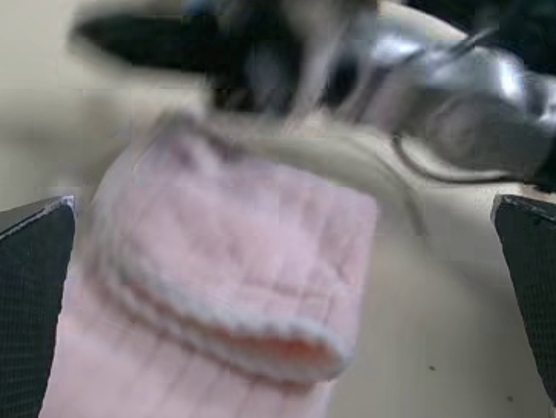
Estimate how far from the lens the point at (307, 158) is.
roughly 383 millimeters
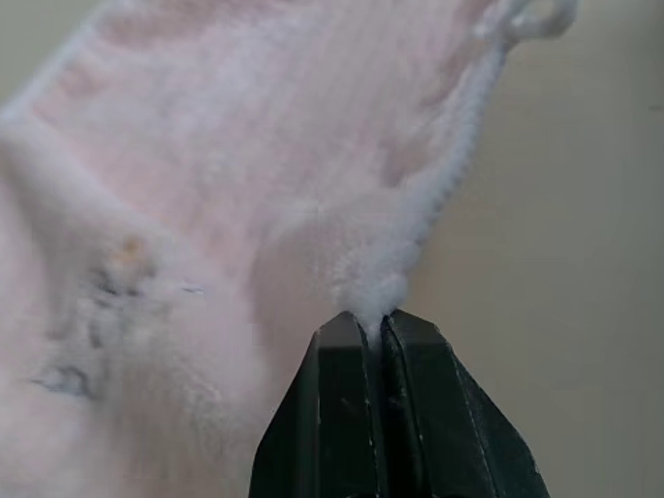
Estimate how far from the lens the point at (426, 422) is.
roughly 65 millimeters
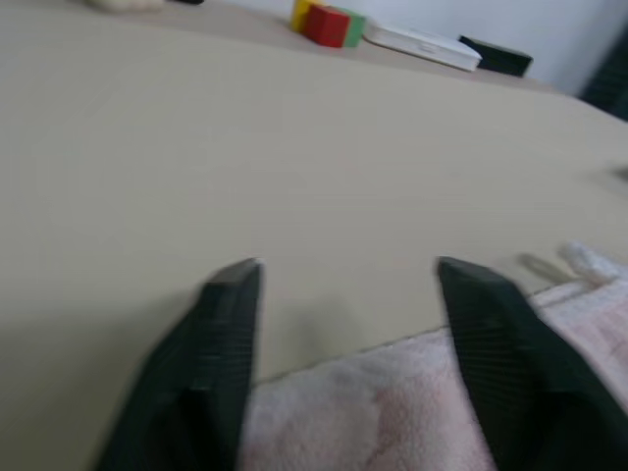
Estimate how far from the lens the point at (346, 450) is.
roughly 96 millimeters
